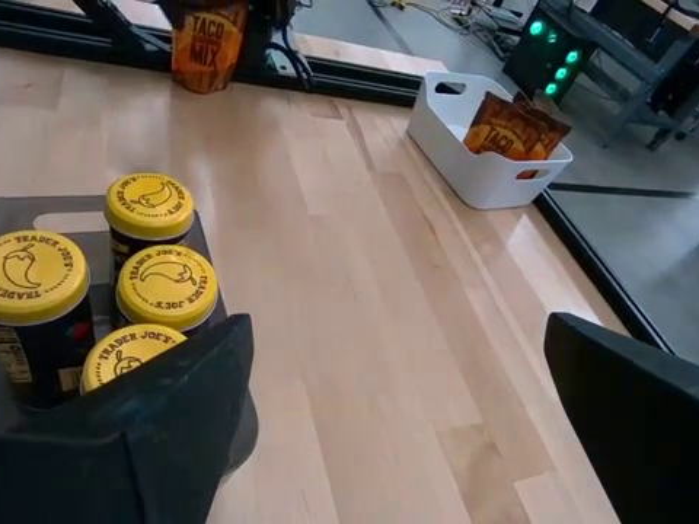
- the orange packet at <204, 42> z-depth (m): 0.54
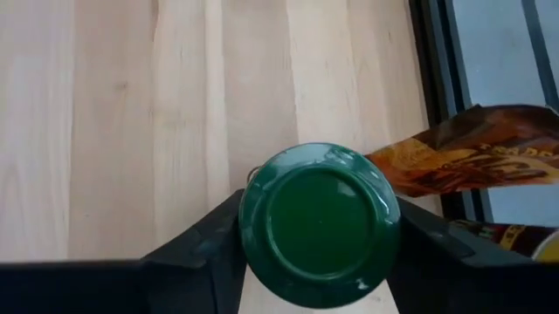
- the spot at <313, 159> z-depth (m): 0.08
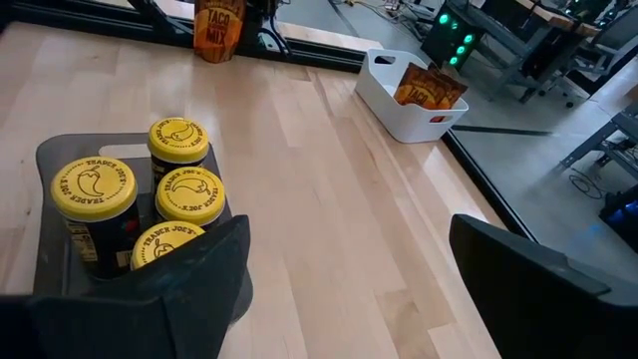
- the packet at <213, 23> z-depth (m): 0.54
